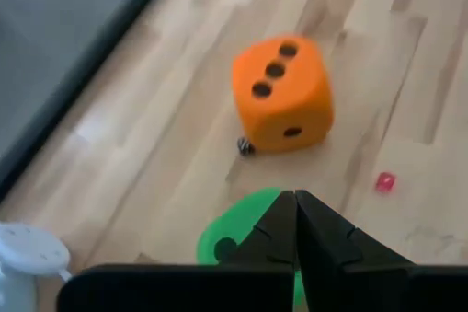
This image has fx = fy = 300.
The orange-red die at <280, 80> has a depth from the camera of 24.2 cm.
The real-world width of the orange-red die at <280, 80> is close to 7.7 cm.
